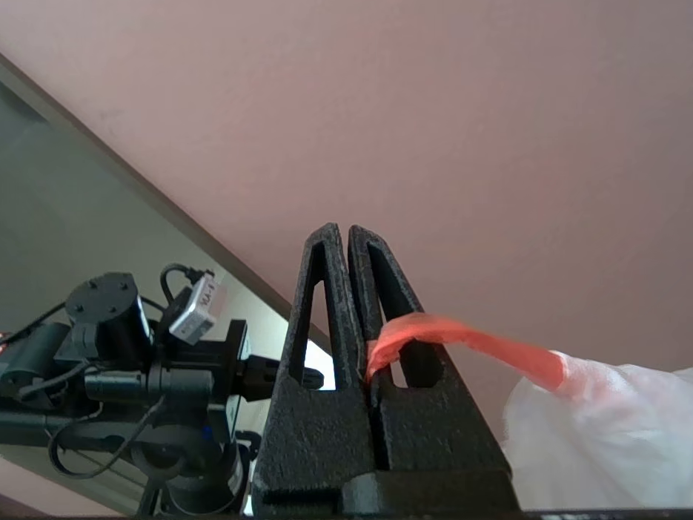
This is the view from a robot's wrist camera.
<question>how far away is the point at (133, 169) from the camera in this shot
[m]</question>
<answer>0.508 meters</answer>
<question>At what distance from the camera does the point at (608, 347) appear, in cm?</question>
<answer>66.1 centimeters</answer>
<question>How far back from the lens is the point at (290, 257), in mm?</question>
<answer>577 millimeters</answer>
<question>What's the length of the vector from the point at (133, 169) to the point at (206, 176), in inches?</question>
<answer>3.2 inches</answer>
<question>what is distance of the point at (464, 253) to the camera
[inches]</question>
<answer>22.4 inches</answer>
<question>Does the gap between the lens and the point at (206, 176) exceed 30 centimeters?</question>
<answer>Yep</answer>
